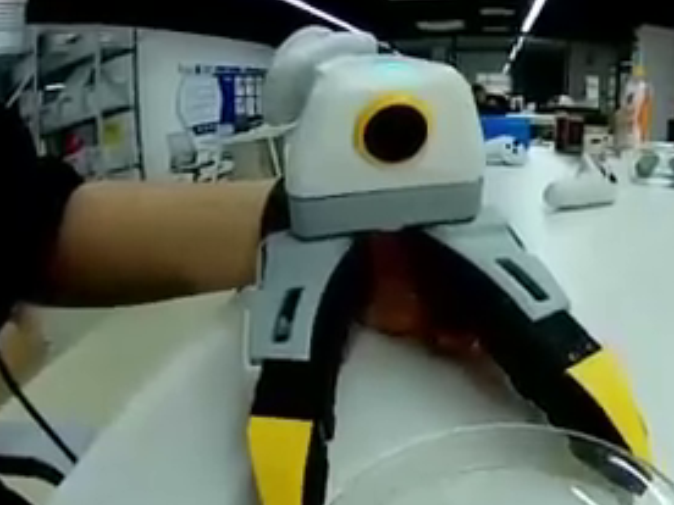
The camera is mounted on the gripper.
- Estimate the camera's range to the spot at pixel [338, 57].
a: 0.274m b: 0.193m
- b
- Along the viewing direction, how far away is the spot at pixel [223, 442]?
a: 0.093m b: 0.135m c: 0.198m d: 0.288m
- c
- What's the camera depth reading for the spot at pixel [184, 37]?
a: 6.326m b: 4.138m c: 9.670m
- a
